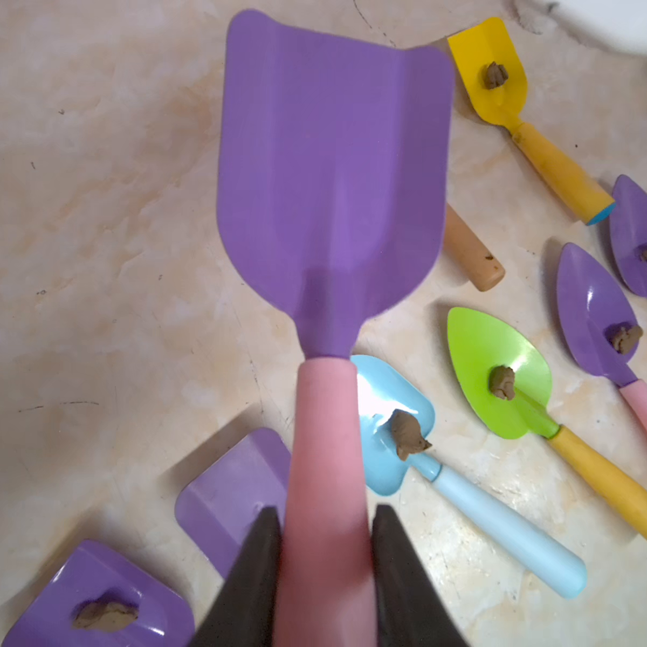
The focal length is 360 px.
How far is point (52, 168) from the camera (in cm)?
27.3
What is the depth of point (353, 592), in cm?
6.6
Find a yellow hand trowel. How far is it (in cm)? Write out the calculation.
Location: (486, 57)
Opposite edges: (466, 30), (587, 224)
Apparent size = √((587 - 466)² + (224 - 30)²) = 229 px
Physical size ≈ 19.8 cm
Distance = focal length · physical size / apparent size = 360 · 19.8 / 229 = 31.1 cm
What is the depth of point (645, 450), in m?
0.283
